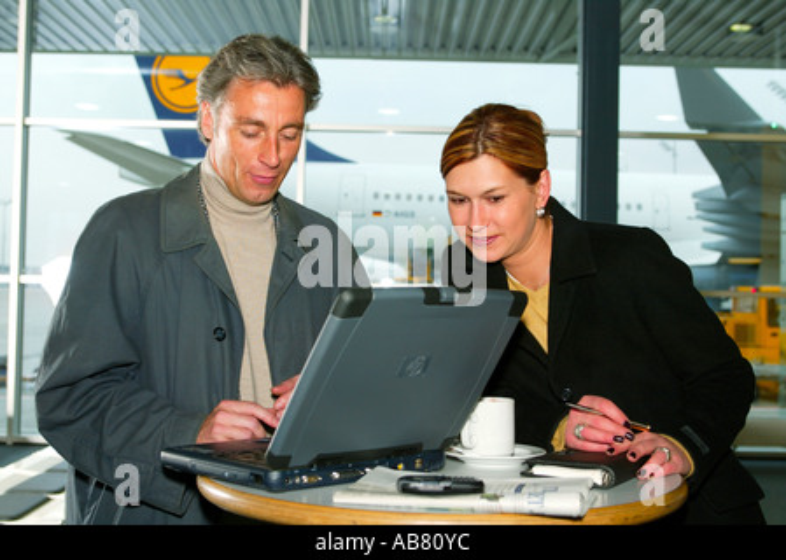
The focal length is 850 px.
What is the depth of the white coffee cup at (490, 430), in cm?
162.9
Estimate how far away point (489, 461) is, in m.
1.604
